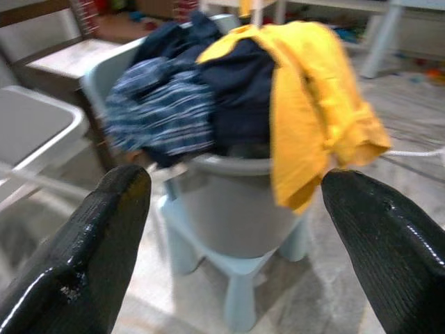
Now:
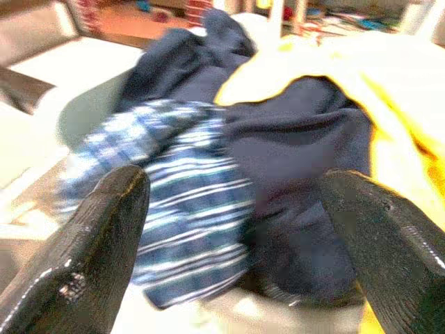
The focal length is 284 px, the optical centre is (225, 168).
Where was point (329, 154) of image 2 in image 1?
[251, 73]
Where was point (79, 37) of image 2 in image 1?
[83, 38]
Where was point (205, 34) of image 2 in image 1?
[190, 26]
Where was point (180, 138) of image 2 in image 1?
[175, 76]
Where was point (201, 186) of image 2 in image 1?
[187, 95]
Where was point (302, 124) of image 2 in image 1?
[237, 59]
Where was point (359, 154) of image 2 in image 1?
[268, 75]
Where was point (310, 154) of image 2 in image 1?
[241, 73]
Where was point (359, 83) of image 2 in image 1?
[271, 42]
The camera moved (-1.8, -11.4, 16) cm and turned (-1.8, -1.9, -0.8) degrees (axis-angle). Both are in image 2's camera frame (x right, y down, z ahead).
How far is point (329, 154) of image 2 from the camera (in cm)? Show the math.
Match in image 1: (251, 73)
Lens distortion: small
Without the rotation = (251, 73) rotated by (1.8, 1.9, 0.8) degrees = (262, 63)
Parallax in y = 63 - 154 = -91 px
Pixels from centre = 63 - 168 = -105 px
Depth = (focal length * move down - pixels from centre * move ahead) / parallax = (284 * (-11.4) - (-105) * 16) / (-91) = (-3237.6 - (-1680)) / (-91) = -1557.6 / (-91) = 17.1 cm
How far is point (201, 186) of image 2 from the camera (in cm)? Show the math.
Match in image 1: (187, 95)
Lens distortion: small
Without the rotation = (187, 95) rotated by (1.8, 1.9, 0.8) degrees = (197, 85)
Parallax in y = 85 - 186 = -101 px
Pixels from centre = 85 - 168 = -83 px
Depth = (focal length * move down - pixels from centre * move ahead) / parallax = (284 * (-11.4) - (-83) * 16) / (-101) = (-3237.6 - (-1328)) / (-101) = -1909.6 / (-101) = 18.9 cm
